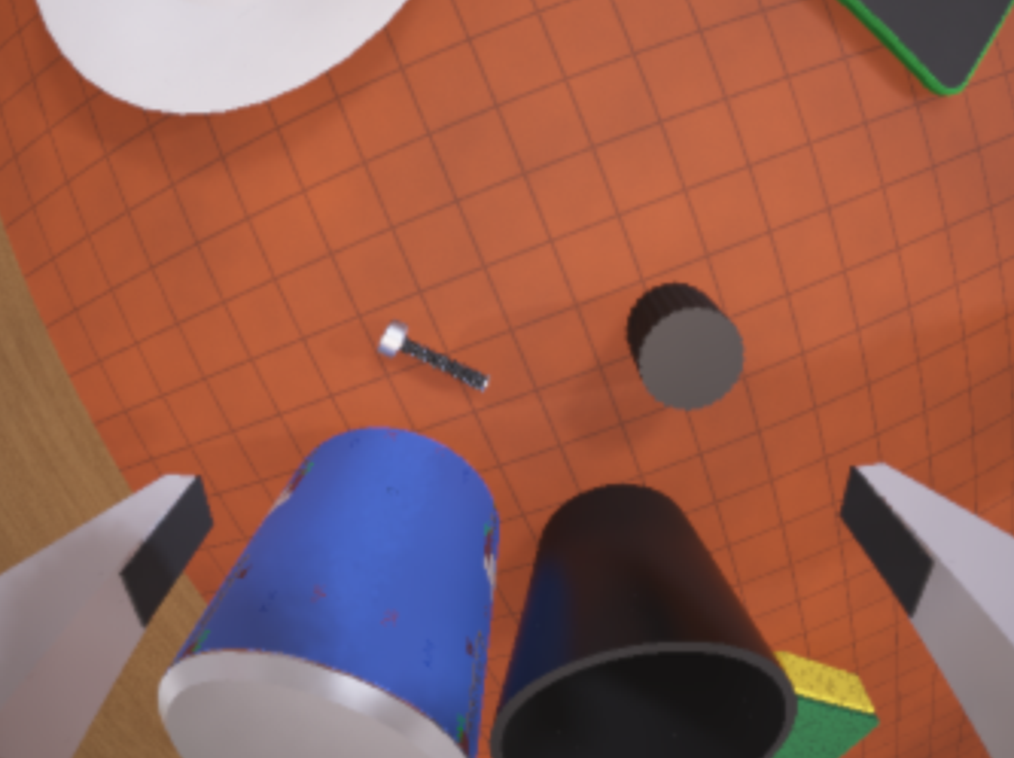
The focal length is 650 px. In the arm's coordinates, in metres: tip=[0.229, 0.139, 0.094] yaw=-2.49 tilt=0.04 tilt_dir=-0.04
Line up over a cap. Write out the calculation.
Cap: at (683, 345)
Where the gripper would land: (532, 326)
Error right in the picture ≈ 0.040 m
Error up in the picture ≈ 0.003 m
Picture right, in the arm's axes = (cos(yaw), sin(yaw)) = (cos(-2.49), sin(-2.49)) = (-0.795, -0.606)
Picture up, in the arm's axes = (-sin(yaw), cos(yaw)) = (0.606, -0.795)
Move = error right × picture right + error up × picture up = 0.040 × (-0.795, -0.606) + 0.003 × (0.606, -0.795) = (-0.030, -0.027) m
New position = tip + move = (0.229, 0.139) + (-0.030, -0.027) = (0.199, 0.112) m
Distance to move = √((-0.030)² + (-0.027)²) = 0.040 m
Lined up before the move (within 0.02 m)? 0.040 ≥ 0.02, so no
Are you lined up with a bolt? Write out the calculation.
Bolt: at (430, 354)
Where the gripper would land: (532, 326)
Error right in the picture ≈ -0.030 m
Error up in the picture ≈ -0.007 m
Picture right, in the arm's axes = (cos(yaw), sin(yaw)) = (cos(-2.49), sin(-2.49)) = (-0.795, -0.606)
Picture up, in the arm's axes = (-sin(yaw), cos(yaw)) = (0.606, -0.795)
Move = error right × picture right + error up × picture up = -0.030 × (-0.795, -0.606) + (-0.007) × (0.606, -0.795) = (0.020, 0.024) m
New position = tip + move = (0.229, 0.139) + (0.020, 0.024) = (0.249, 0.163) m
Distance to move = √(0.020² + 0.024²) = 0.031 m
Lined up (within 0.02 m)? 0.031 ≥ 0.02, so no
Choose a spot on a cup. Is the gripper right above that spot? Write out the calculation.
Cup: at (637, 704)
Where the gripper would land: (532, 326)
Error right in the picture ≈ 0.034 m
Error up in the picture ≈ -0.114 m
Picture right, in the arm's axes = (cos(yaw), sin(yaw)) = (cos(-2.49), sin(-2.49)) = (-0.795, -0.606)
Picture up, in the arm's axes = (-sin(yaw), cos(yaw)) = (0.606, -0.795)
Move = error right × picture right + error up × picture up = 0.034 × (-0.795, -0.606) + (-0.114) × (0.606, -0.795) = (-0.096, 0.070) m
New position = tip + move = (0.229, 0.139) + (-0.096, 0.070) = (0.133, 0.209) m
Distance to move = √((-0.096)² + 0.070²) = 0.119 m
Lined up (within 0.02 m)? 0.119 ≥ 0.02, so no
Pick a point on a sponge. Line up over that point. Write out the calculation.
Sponge: at (808, 747)
Where the gripper would land: (532, 326)
Error right in the picture ≈ 0.116 m
Error up in the picture ≈ -0.179 m
Picture right, in the arm's axes = (cos(yaw), sin(yaw)) = (cos(-2.49), sin(-2.49)) = (-0.795, -0.606)
Picture up, in the arm's axes = (-sin(yaw), cos(yaw)) = (0.606, -0.795)
Move = error right × picture right + error up × picture up = 0.116 × (-0.795, -0.606) + (-0.179) × (0.606, -0.795) = (-0.201, 0.072) m
New position = tip + move = (0.229, 0.139) + (-0.201, 0.072) = (0.028, 0.211) m
Distance to move = √((-0.201)² + 0.072²) = 0.214 m
Lined up before the move (within 0.02 m)? 0.214 ≥ 0.02, so no
